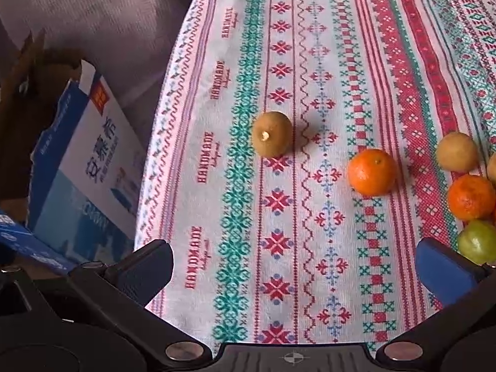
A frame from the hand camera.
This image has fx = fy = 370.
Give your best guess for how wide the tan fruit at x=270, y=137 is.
1.1 in
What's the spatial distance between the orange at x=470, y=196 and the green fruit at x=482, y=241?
1.1 in
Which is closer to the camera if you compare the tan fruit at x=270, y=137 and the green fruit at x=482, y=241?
the green fruit
